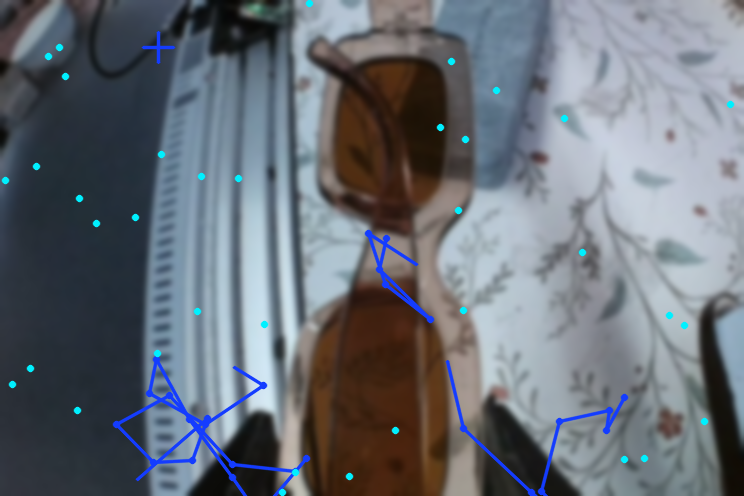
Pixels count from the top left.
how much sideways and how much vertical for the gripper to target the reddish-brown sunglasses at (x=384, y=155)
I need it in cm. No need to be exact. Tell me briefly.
Jog 0 cm right and 5 cm up.
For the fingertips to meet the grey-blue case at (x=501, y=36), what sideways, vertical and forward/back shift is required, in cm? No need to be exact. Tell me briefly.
It's 8 cm right, 7 cm up and 20 cm forward.
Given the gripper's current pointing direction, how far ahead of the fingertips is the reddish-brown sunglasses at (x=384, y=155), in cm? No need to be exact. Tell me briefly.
It's 5 cm.
